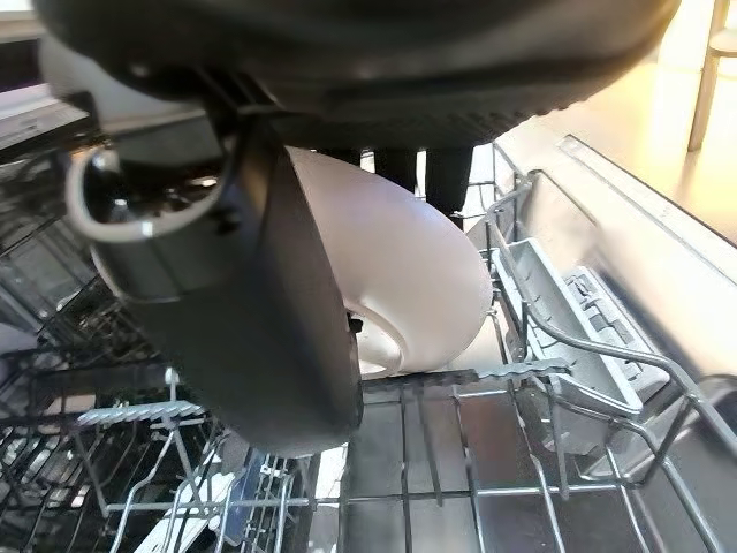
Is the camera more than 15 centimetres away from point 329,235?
no
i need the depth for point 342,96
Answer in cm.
Approximately 5.2 centimetres.
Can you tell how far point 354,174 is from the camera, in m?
Estimated at 0.098 metres.
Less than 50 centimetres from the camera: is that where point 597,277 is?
yes
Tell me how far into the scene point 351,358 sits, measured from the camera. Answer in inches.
Somewhere near 3.4 inches.
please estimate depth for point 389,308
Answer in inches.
The camera is 4.5 inches from point 389,308.
